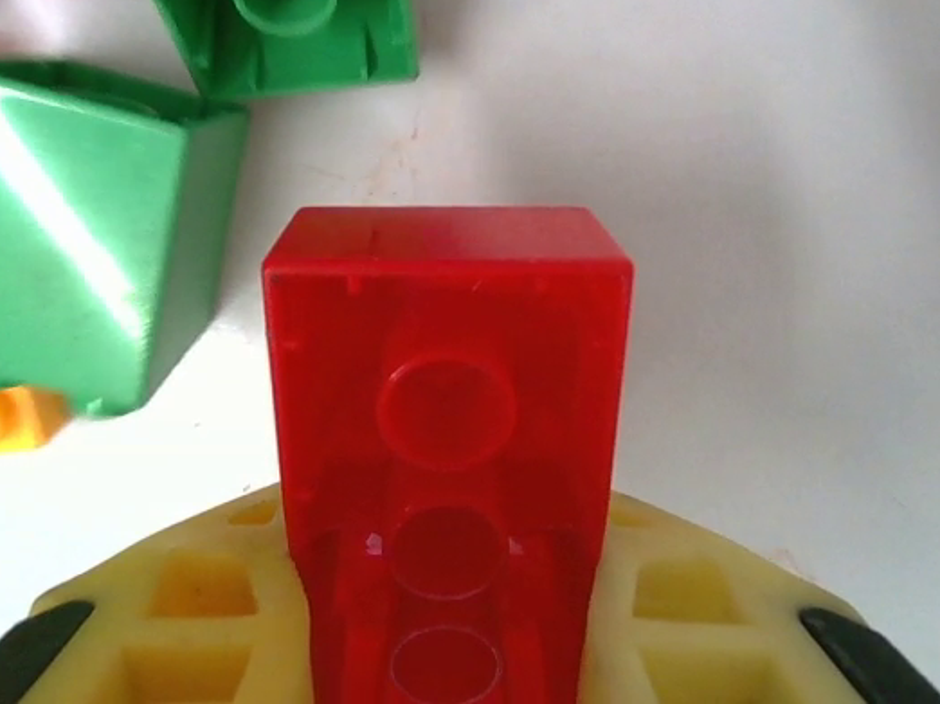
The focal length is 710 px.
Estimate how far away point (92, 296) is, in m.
0.088
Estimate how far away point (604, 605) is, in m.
0.065
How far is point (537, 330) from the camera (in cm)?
6.2
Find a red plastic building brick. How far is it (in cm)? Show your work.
Location: (447, 342)
Edge pixels: (281, 456), (611, 456)
Size in the image = 611 − 281 = 330 px
Actual size ≈ 3.1 cm
Depth = focal length × actual size / size in the image = 710 × 3.1 / 330 = 6.7 cm
